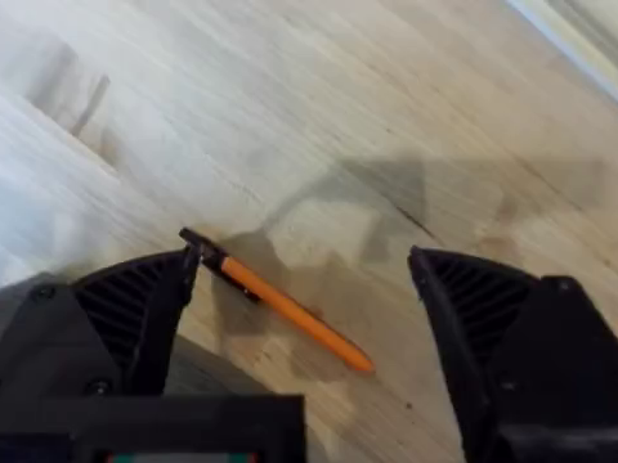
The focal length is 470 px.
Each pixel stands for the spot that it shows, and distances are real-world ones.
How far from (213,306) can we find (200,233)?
0.159 ft

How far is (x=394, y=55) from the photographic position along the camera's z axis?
28.4 cm

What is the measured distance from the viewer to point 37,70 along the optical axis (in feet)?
1.011

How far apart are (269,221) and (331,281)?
0.054 meters

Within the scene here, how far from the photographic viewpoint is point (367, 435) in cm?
30.1

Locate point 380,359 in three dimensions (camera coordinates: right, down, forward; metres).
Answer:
(0.044, 0.080, 0.297)

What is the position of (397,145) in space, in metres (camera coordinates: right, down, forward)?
(0.053, -0.052, 0.287)

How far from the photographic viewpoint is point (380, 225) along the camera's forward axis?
0.955 feet

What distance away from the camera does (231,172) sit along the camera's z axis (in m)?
0.298

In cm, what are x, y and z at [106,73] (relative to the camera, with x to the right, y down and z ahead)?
(-13.3, -10.3, 30.4)

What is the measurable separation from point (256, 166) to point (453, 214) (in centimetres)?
12.5

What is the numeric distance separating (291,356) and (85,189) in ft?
0.573

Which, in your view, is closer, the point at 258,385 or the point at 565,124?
the point at 565,124

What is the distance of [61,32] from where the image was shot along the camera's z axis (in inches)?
12.04

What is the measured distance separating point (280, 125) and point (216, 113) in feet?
0.136

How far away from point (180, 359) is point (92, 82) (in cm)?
18.9

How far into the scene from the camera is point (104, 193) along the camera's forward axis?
0.308 meters

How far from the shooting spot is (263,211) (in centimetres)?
29.8

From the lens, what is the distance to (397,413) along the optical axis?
29.9 cm

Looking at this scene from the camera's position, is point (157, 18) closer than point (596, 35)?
No
